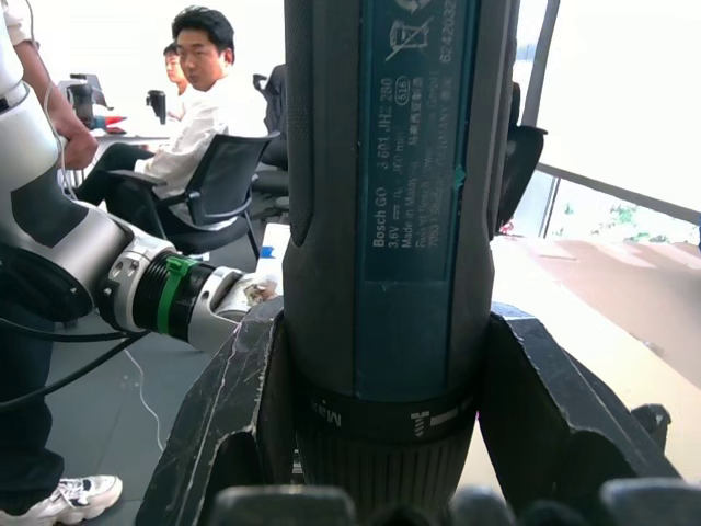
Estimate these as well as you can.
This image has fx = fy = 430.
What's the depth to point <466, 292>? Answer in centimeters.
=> 7.0 cm
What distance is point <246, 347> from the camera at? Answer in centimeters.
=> 7.0 cm
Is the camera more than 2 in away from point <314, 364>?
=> yes
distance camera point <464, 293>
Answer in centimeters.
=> 7.0 cm
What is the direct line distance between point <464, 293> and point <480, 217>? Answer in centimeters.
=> 1.2 cm
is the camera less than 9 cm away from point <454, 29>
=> yes
